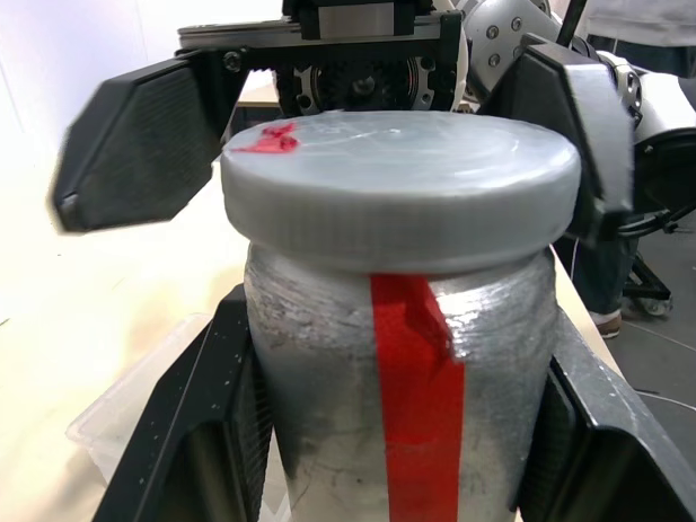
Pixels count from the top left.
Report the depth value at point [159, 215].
8.2 centimetres

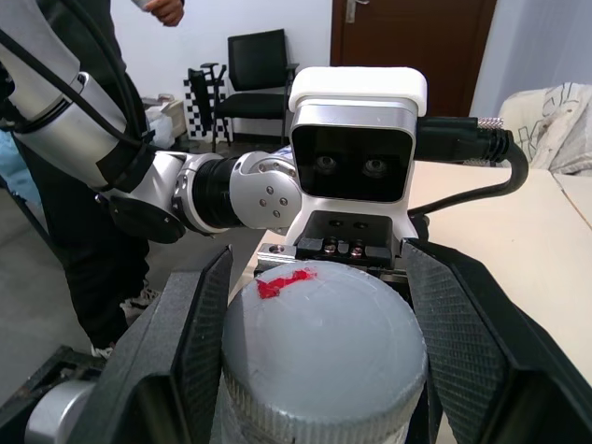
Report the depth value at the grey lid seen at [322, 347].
8.0 centimetres

